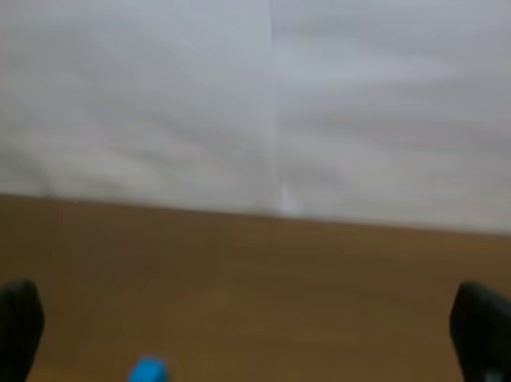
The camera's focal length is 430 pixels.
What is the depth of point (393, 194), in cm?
65.6
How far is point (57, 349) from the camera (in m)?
0.487
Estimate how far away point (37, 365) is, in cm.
46.9
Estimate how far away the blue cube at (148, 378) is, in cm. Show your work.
Actual size ≈ 3.7 cm
Endpoints: (128, 378), (167, 378)
Size in the image = 167 - 128 = 39 px
Depth = focal length * actual size / size in the image = 430 * 3.7 / 39 = 40.8 cm
